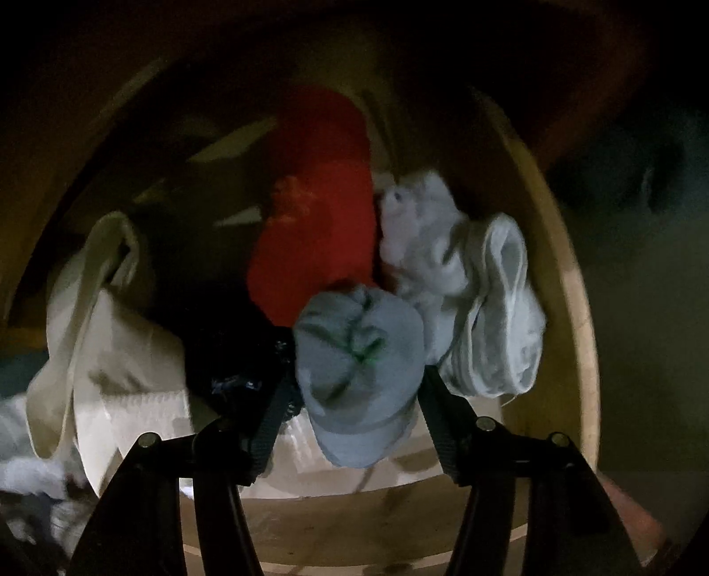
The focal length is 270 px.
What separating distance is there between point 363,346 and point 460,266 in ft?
0.150

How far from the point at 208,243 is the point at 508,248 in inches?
6.56

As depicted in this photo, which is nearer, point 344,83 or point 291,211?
point 291,211

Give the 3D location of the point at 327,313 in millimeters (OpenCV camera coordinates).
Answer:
(-8, 3, 84)

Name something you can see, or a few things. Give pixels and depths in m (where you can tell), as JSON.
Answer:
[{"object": "rolled pale-blue garment", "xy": [359, 368], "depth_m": 0.080}, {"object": "cream ribbed garment", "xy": [102, 355]}]

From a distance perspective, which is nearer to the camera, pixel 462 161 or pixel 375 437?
pixel 375 437

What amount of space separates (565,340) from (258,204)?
174 millimetres

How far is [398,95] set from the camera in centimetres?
14.0

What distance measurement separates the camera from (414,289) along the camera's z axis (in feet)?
0.324

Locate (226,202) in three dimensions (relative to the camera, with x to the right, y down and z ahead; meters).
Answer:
(-0.081, -0.064, 0.152)

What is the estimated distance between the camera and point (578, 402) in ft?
0.257

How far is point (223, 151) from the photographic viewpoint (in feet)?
0.487

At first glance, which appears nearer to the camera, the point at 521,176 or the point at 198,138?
the point at 521,176

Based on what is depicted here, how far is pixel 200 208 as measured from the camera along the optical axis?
0.153 metres

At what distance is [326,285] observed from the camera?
0.093 metres

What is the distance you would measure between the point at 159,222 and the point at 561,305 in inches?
9.52

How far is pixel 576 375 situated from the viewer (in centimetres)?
7.9

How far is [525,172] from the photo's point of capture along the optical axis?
0.081 meters
